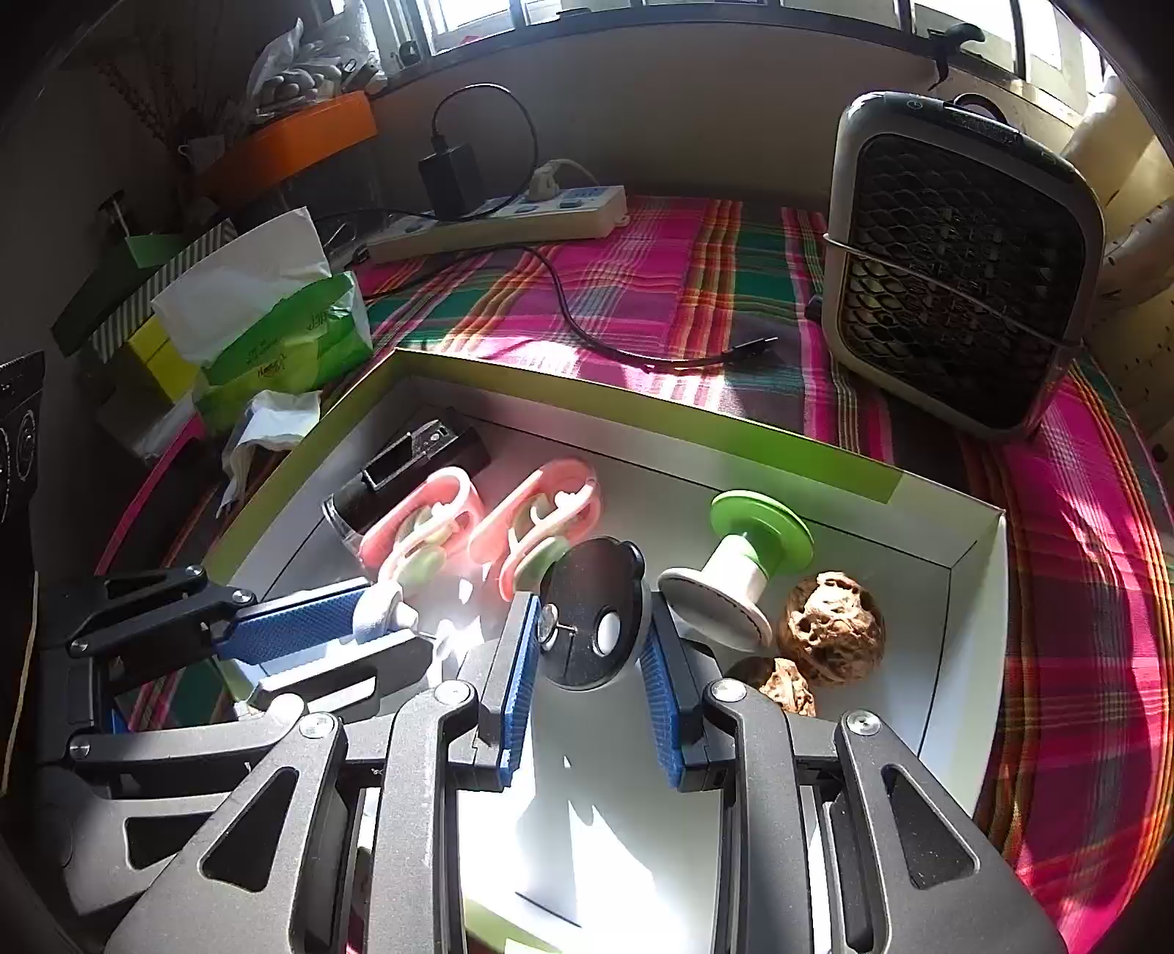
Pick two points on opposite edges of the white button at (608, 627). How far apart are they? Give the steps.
Physical span ≈ 1.0 cm
Edge pixels: (604, 655), (612, 611)
Apparent span = √((612 − 604)² + (655 − 611)²) = 45 px
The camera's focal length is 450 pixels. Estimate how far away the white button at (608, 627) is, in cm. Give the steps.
Distance = focal length × physical span / apparent span = 450 × 1.0 / 45 = 10.0 cm
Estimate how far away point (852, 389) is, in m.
0.17
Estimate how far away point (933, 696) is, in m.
0.09
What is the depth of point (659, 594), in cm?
10.7
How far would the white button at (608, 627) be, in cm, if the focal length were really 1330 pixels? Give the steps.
Distance = focal length × physical span / apparent span = 1330 × 1.0 / 45 = 29.6 cm
